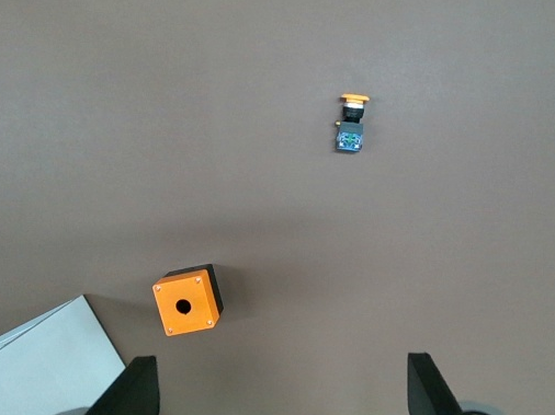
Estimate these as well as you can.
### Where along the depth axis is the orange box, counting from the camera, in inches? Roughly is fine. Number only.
23

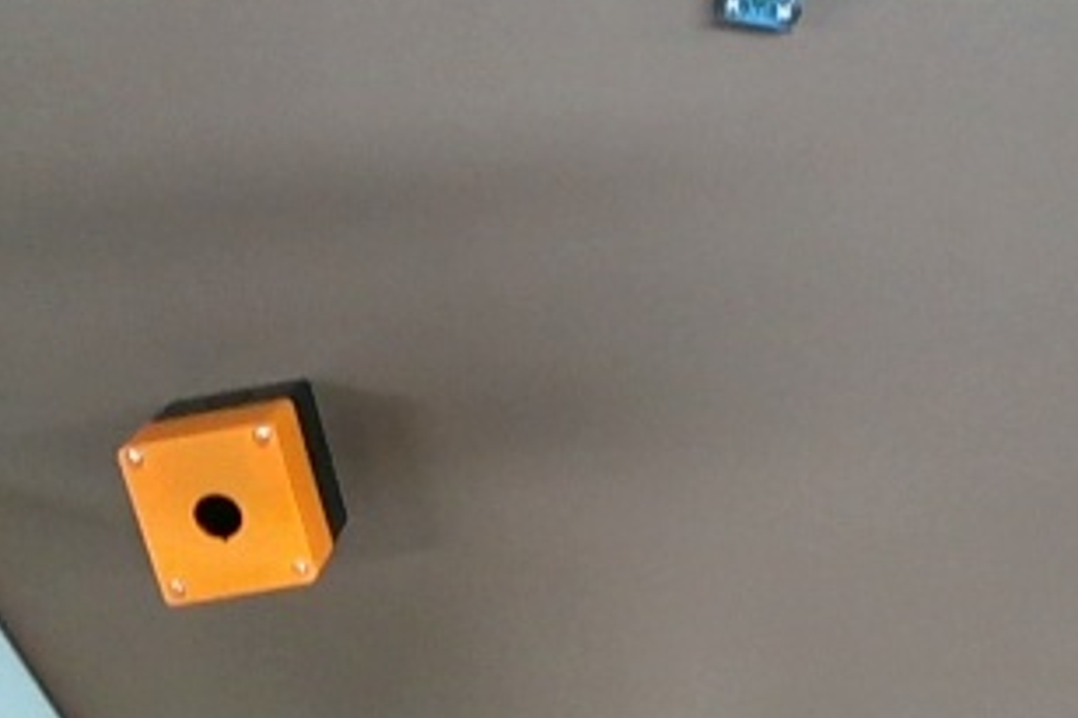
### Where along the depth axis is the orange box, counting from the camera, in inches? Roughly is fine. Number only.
23

